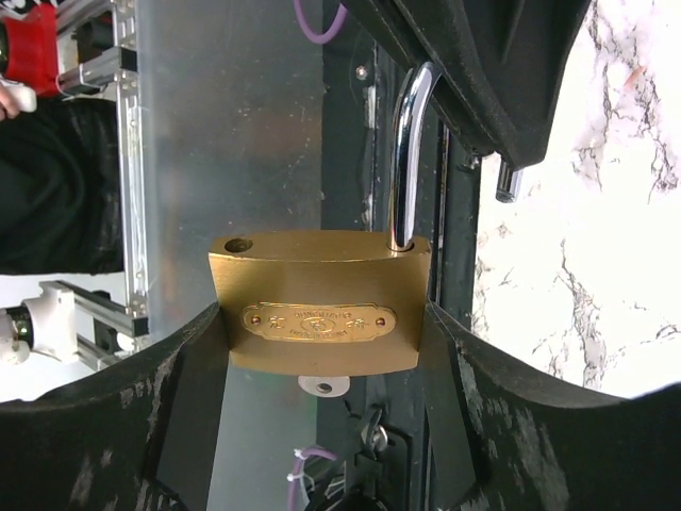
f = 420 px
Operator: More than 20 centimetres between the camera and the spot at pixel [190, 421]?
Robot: no
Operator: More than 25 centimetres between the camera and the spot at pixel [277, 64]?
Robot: yes
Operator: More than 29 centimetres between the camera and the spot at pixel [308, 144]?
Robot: yes
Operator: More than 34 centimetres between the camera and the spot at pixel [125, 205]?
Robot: yes
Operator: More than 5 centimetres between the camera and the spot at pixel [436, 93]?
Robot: yes
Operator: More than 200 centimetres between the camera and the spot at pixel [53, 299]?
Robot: no
